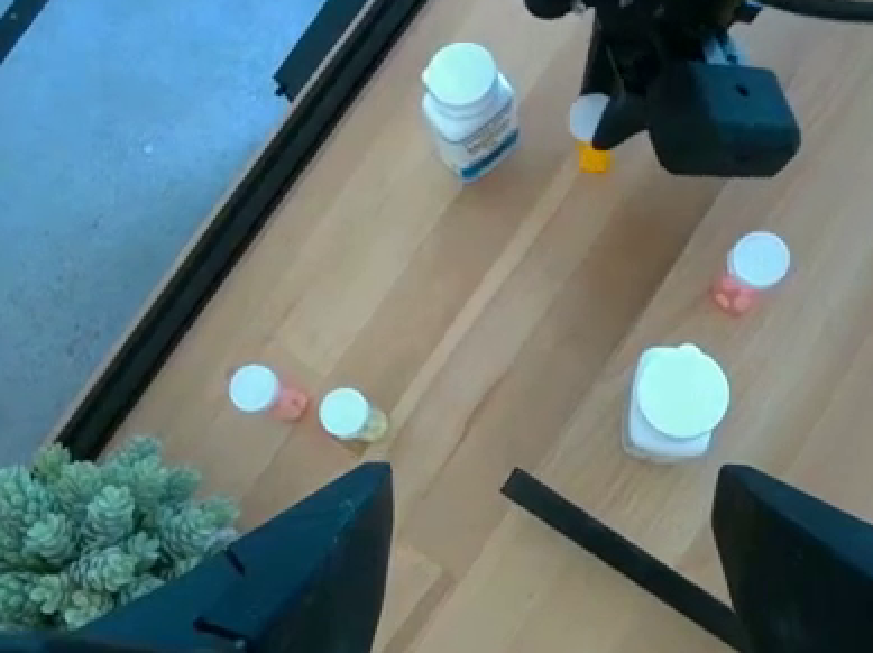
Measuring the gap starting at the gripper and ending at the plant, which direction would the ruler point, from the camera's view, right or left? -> left
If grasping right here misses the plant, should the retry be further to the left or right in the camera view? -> left
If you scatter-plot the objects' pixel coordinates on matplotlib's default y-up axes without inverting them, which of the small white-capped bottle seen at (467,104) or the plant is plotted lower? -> the small white-capped bottle
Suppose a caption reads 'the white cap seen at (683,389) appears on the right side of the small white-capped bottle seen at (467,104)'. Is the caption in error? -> no
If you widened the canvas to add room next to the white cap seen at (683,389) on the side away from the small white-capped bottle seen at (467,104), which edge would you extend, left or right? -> right
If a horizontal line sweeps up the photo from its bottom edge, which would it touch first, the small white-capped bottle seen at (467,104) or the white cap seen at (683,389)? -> the white cap
